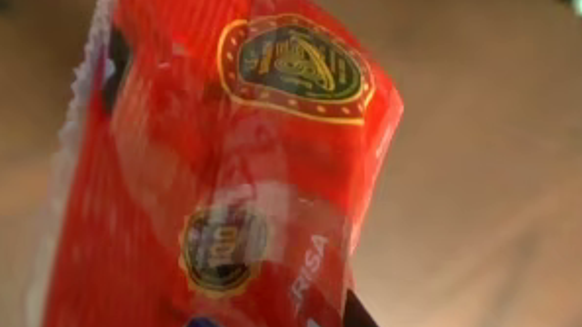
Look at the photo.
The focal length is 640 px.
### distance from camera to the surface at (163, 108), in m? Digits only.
0.082

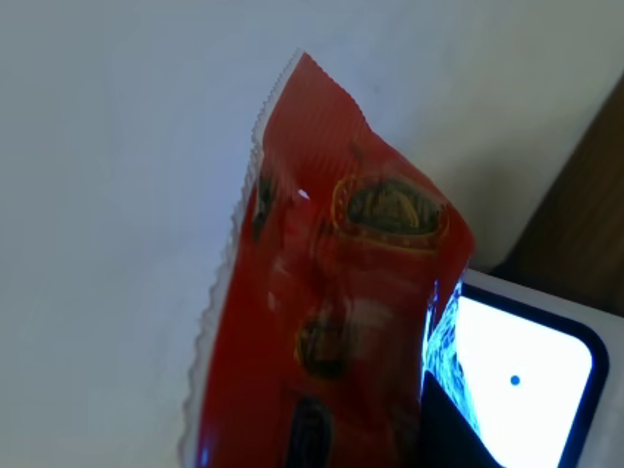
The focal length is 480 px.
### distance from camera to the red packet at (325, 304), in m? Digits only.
0.079

